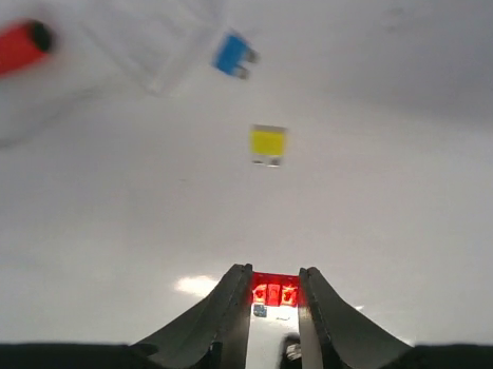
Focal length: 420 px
Q1. How wide is the yellow fuse seen at (269, 138) where the fingers would close on it?
A1. 1.9 cm.

Q2. How about the blue fuse seen at (233, 53), does it exceed 4 cm across? True or false?
A2. False.

Q3. From where this photo was taken, how far away is the red-handled screwdriver?
A3. 22.8 cm.

